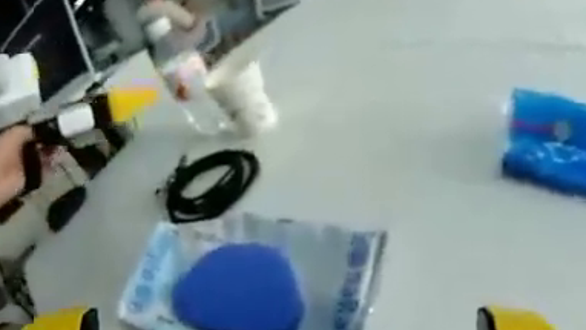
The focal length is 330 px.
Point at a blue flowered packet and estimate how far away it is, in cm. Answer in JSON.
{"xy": [335, 260], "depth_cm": 20.4}
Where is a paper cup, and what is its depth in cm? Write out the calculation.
Pixel: (237, 85)
Endpoints: (217, 105), (262, 89)
Span in the image = √((262 − 217)² + (105 − 89)²) = 48 px
Real span ≈ 5.5 cm
Depth = focal length × real span / span in the image = 330 × 5.5 / 48 = 37.8 cm
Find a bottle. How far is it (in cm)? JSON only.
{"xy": [181, 69], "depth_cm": 38.7}
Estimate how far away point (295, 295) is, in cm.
19.9
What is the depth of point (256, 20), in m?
2.700
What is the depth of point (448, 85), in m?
0.312
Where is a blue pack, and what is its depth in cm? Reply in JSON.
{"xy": [549, 146], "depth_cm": 18.1}
